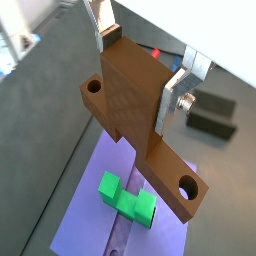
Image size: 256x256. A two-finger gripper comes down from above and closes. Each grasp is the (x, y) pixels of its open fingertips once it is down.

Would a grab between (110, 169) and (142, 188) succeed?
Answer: No

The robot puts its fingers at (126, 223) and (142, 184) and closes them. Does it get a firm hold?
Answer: Yes

